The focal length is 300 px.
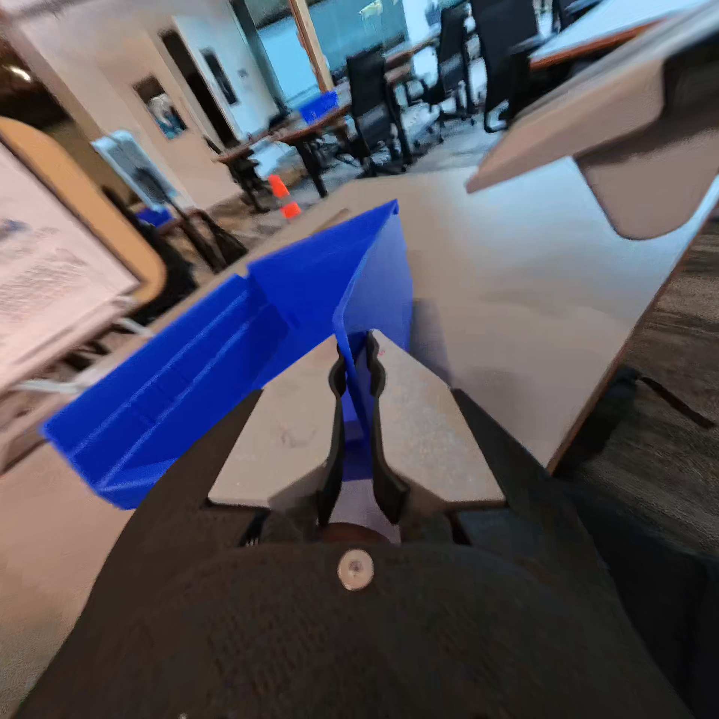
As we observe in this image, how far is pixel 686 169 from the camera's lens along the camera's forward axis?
0.099 m

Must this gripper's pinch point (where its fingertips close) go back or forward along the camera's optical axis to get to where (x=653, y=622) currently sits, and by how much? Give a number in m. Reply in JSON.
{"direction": "forward", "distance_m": 0.092}

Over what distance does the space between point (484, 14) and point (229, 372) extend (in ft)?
7.366

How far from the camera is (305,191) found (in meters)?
4.175

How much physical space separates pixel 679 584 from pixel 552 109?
384mm

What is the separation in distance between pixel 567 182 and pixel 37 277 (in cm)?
71.5

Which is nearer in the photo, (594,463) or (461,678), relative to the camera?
(461,678)

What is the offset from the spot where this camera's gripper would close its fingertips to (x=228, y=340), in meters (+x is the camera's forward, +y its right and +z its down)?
(0.177, -0.142, -0.006)

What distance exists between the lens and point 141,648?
0.042 meters

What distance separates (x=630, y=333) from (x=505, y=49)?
2152 millimetres

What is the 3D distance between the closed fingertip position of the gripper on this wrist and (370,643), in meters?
0.123

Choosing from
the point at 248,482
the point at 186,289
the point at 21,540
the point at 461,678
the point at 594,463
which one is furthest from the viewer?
the point at 186,289

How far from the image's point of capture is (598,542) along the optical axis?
1.037 feet

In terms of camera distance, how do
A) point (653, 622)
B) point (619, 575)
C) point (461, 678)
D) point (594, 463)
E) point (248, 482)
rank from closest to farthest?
point (461, 678) → point (248, 482) → point (653, 622) → point (619, 575) → point (594, 463)

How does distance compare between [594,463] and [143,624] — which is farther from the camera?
[594,463]

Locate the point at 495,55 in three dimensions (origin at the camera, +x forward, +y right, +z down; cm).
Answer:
(156.8, 70.7, -157.9)

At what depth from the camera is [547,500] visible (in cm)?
6.4

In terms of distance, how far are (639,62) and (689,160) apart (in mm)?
35

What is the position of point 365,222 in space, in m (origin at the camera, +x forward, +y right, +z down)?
(0.327, 0.006, -0.149)

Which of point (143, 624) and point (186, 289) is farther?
point (186, 289)

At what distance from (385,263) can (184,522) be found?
193 millimetres

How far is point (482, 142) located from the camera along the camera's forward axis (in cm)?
286.8

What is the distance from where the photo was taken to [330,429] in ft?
0.265

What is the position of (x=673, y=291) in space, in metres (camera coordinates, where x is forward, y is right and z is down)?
(1.134, 1.181, -0.257)

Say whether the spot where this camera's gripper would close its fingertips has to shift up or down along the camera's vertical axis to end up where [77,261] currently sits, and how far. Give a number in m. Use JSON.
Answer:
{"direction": "up", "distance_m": 0.111}

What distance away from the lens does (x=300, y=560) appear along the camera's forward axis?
0.167 ft

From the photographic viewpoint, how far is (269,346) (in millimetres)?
378
